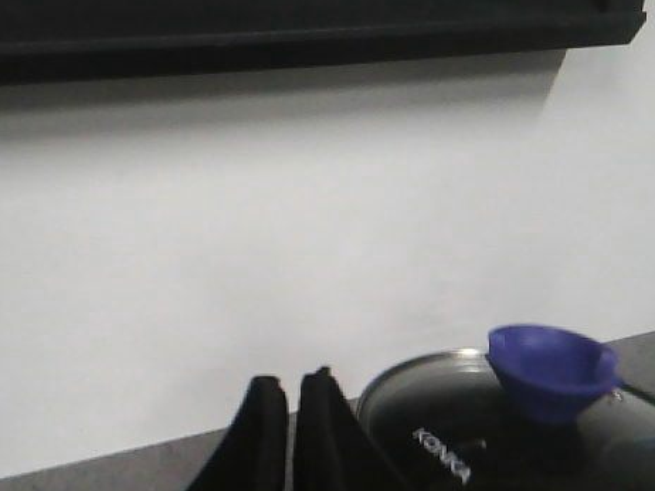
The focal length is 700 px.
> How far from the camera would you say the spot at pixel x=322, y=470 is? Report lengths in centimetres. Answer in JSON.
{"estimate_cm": 8.4}
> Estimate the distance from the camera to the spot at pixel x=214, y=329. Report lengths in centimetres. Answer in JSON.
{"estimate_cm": 54.4}
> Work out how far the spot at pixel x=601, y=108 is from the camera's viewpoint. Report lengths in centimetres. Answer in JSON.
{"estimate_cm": 61.3}
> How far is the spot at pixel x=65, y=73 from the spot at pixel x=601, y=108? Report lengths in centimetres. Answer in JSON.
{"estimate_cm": 44.8}
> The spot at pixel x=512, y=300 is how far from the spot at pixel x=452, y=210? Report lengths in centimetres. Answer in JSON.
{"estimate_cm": 11.9}
